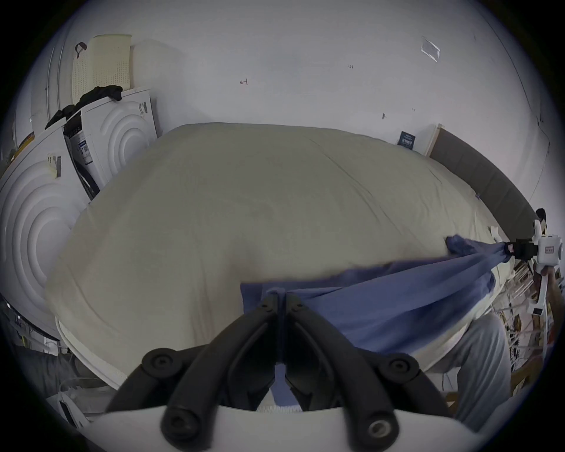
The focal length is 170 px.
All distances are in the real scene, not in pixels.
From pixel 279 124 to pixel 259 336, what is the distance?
1149mm

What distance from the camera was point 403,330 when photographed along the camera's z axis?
0.158 metres

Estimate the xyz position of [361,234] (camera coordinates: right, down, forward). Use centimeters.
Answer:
(15.1, 1.5, 29.8)

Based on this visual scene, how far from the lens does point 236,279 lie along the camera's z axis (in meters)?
0.219

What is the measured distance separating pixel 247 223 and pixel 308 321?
23.8 centimetres

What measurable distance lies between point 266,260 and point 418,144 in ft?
5.389

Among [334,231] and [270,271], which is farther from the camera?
[334,231]

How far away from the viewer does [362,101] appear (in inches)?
32.92

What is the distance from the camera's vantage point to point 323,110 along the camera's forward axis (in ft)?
2.950

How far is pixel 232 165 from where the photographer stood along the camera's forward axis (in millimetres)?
438

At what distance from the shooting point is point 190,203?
31.9cm

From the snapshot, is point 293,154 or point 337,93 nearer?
point 293,154

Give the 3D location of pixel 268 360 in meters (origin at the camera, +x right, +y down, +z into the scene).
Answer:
(-0.008, 0.074, 0.073)

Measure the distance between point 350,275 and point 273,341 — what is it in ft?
0.597

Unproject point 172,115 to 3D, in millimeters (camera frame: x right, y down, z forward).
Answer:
(-758, -763, 807)

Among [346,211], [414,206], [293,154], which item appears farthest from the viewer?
[293,154]

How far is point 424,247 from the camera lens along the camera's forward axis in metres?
0.290

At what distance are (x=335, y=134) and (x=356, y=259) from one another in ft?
2.693

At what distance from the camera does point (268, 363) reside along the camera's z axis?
2.85 inches

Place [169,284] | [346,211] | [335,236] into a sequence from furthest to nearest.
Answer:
1. [346,211]
2. [335,236]
3. [169,284]

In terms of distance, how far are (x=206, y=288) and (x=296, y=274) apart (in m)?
0.128

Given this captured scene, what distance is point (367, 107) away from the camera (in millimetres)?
864

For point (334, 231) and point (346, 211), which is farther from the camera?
point (346, 211)
